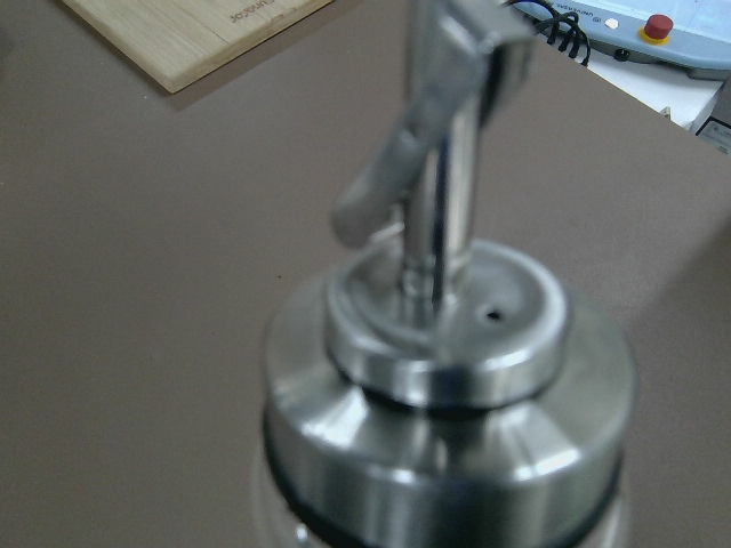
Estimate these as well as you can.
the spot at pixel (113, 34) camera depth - 46 centimeters
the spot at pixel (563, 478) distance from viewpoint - 11 centimeters
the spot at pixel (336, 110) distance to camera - 44 centimeters
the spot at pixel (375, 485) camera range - 11 centimeters
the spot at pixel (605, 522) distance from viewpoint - 26 centimeters
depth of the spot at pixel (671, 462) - 31 centimeters
